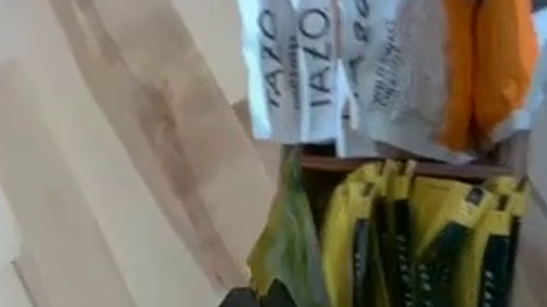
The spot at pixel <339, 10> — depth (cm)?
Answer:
About 18.9 centimetres from the camera.
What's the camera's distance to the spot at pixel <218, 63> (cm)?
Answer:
Estimated at 27.7 centimetres.
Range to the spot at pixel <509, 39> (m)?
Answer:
Depth: 0.176 metres.
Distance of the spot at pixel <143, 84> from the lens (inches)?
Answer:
The spot at pixel <143, 84> sits about 11.3 inches away.
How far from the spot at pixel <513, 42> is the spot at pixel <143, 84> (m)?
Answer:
~0.171 metres
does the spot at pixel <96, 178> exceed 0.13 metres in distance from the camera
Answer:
Yep
